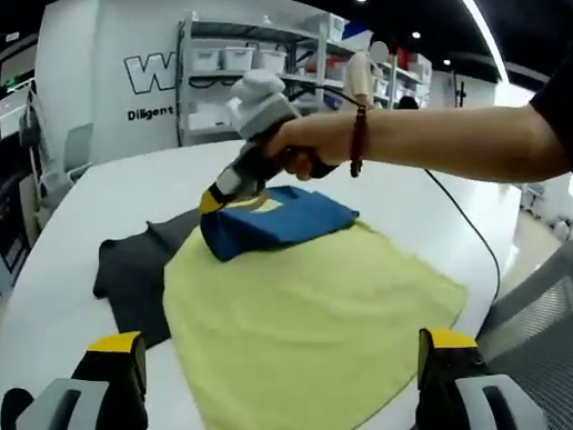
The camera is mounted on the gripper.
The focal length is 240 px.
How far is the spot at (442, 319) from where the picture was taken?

0.224 m

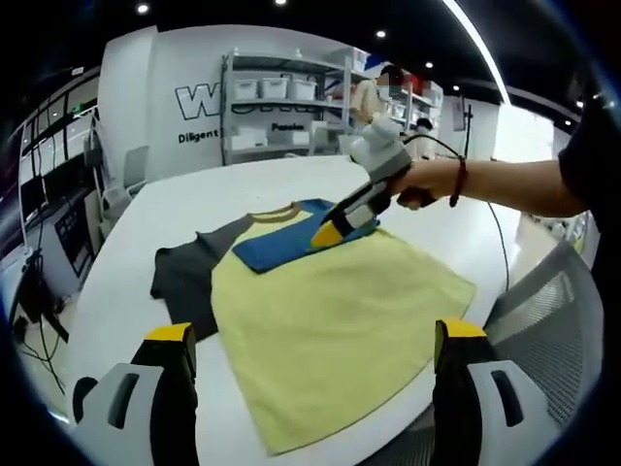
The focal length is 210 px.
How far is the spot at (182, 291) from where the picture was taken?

0.241 m

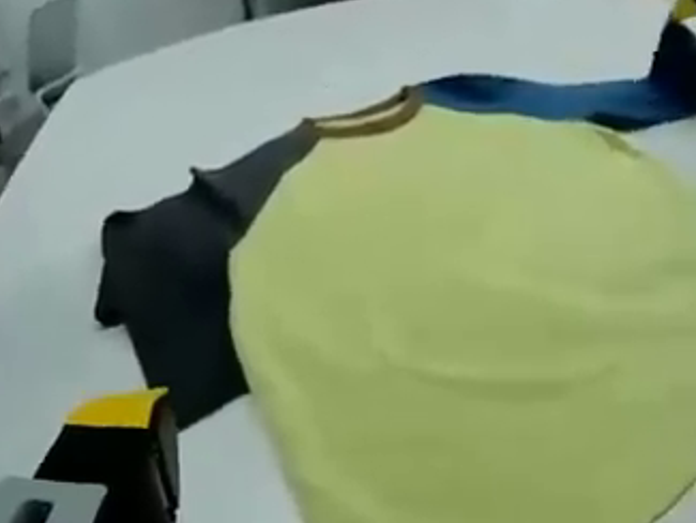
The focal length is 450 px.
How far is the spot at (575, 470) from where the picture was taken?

0.168 m

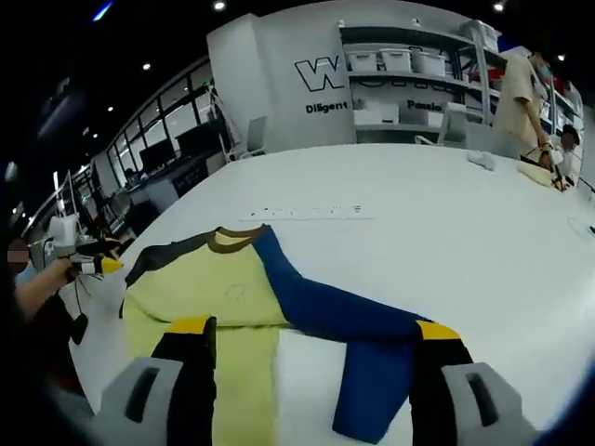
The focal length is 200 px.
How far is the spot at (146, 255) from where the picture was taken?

0.373 m

